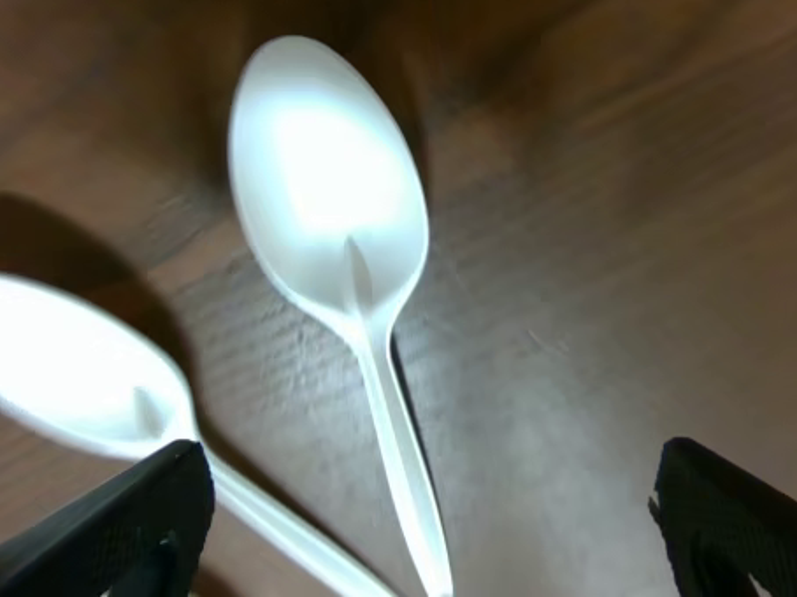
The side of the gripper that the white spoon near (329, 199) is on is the left.
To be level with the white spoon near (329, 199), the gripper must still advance 46 millimetres.
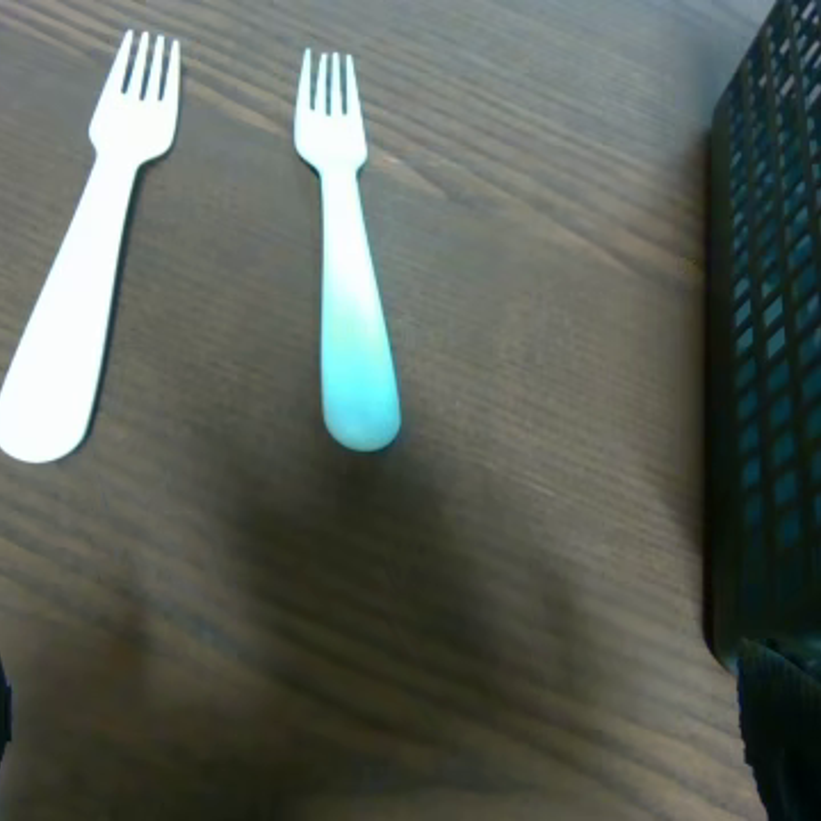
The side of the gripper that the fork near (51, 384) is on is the left.
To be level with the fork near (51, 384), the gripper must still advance 108 millimetres.
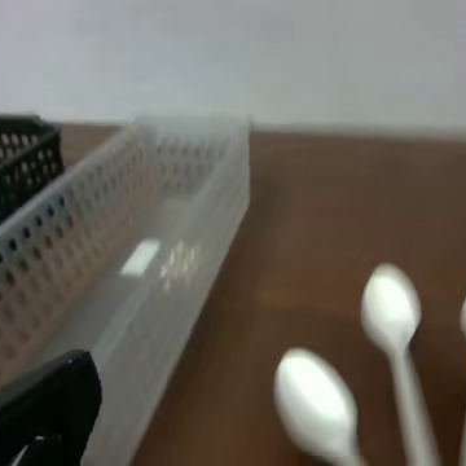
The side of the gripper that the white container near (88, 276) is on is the left.
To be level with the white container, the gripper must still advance 229 millimetres.
